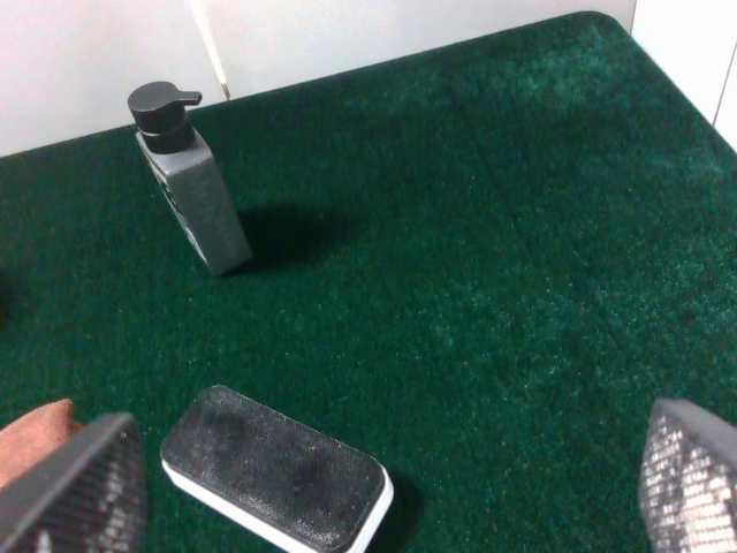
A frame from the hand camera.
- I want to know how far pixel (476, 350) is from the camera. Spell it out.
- four hundred forty-three millimetres
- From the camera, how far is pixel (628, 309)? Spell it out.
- four hundred fifty millimetres
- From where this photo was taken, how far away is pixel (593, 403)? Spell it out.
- four hundred nine millimetres
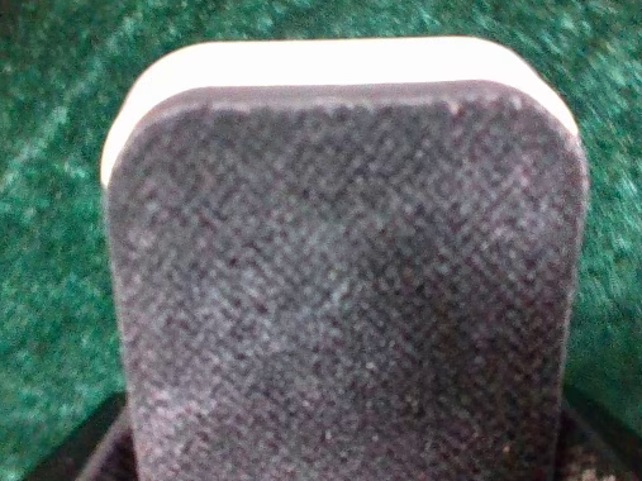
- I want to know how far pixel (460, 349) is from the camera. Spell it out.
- eighty-six millimetres
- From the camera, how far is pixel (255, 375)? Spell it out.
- eighty-six millimetres
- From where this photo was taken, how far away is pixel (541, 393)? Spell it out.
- eighty-nine millimetres
